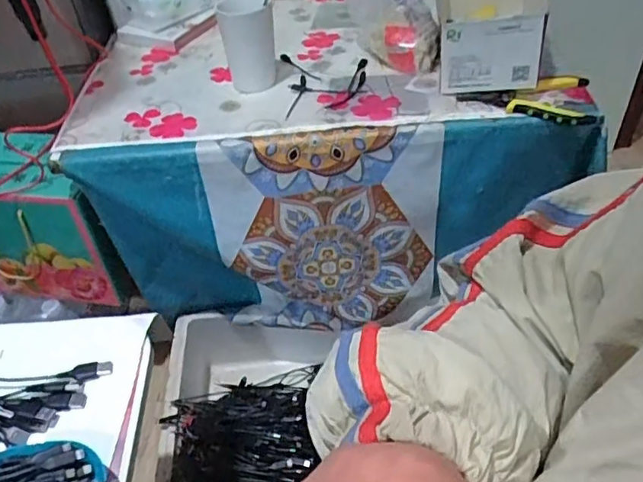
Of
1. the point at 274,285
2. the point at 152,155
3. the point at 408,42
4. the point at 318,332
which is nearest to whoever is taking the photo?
the point at 152,155

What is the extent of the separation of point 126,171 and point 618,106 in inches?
50.56

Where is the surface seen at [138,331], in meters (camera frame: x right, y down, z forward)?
(-0.175, 0.087, 0.525)

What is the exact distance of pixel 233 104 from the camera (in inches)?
31.55

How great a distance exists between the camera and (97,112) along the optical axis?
80.1 cm

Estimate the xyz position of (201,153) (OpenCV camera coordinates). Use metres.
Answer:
(-0.156, -0.114, 0.721)

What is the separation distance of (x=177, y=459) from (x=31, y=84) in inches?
24.88

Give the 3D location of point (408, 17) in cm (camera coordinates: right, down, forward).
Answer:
(12.2, -31.5, 80.0)

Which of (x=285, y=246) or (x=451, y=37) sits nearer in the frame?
(x=451, y=37)

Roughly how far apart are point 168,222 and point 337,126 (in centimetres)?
27.6

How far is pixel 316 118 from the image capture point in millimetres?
751

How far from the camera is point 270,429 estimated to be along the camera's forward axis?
2.544ft

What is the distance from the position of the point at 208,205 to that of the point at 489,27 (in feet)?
1.412

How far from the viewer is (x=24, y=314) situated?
0.954 m

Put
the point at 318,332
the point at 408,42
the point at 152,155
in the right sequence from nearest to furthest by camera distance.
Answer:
the point at 152,155, the point at 408,42, the point at 318,332

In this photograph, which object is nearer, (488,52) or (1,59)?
(488,52)

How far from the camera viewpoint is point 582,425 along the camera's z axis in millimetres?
269

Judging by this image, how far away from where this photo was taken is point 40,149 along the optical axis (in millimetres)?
862

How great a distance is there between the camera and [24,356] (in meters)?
0.511

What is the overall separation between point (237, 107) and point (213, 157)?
110mm

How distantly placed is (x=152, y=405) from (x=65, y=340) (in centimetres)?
56.5

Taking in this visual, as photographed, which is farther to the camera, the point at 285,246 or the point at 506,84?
the point at 285,246

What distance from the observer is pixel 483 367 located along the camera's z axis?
0.267 meters
